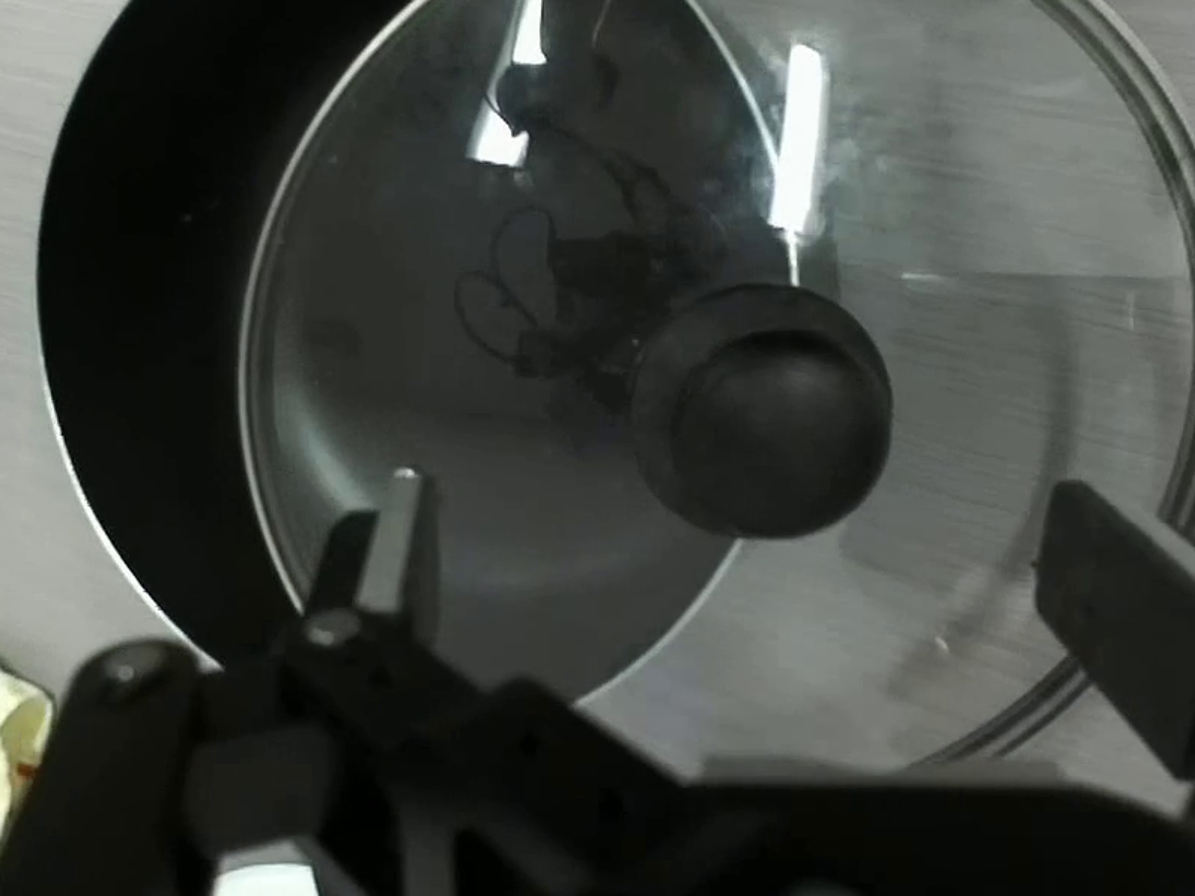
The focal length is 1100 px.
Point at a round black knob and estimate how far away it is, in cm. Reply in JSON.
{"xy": [762, 393], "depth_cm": 23.3}
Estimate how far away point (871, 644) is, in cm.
36.3
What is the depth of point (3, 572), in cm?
53.2
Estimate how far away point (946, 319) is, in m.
0.338
